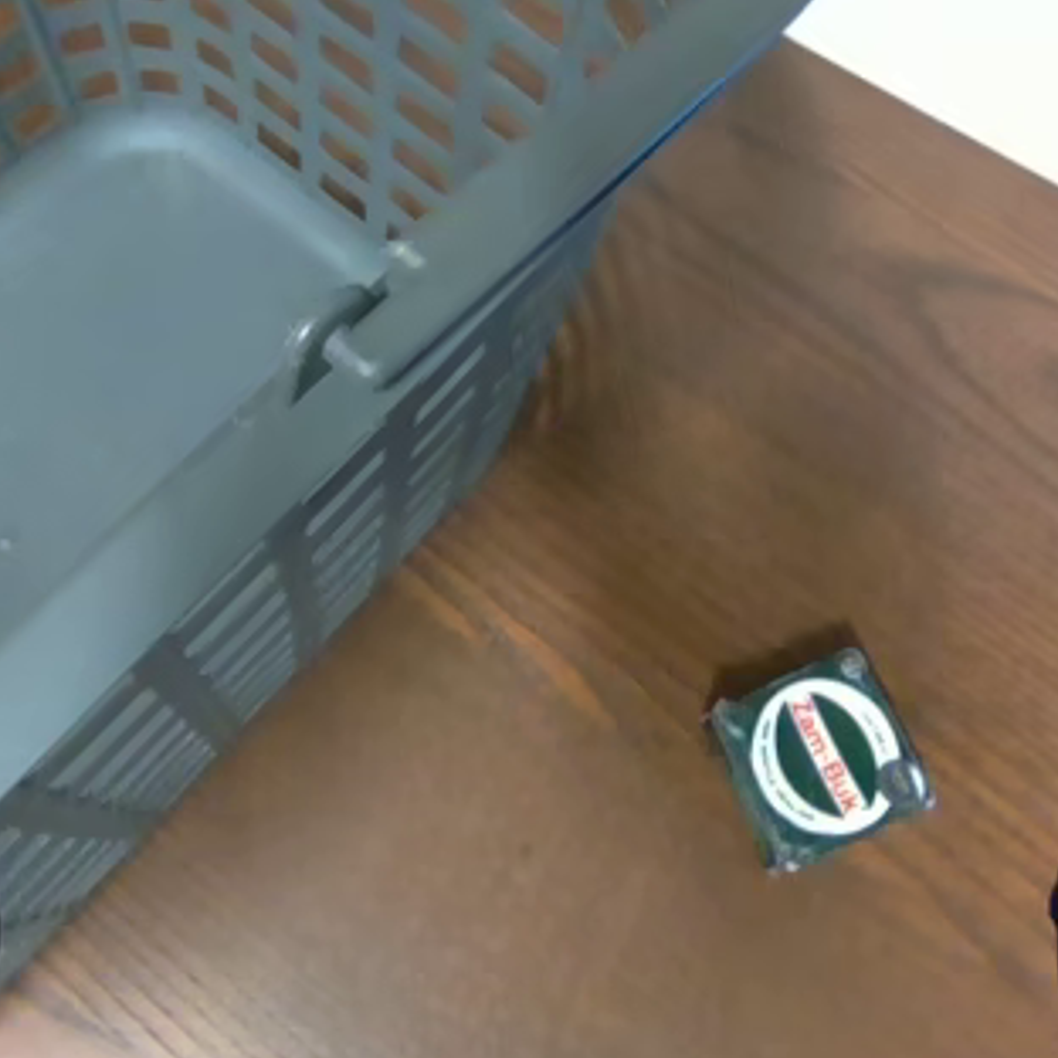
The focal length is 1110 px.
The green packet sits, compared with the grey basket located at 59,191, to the right in the photo.
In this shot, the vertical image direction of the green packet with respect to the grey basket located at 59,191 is down.
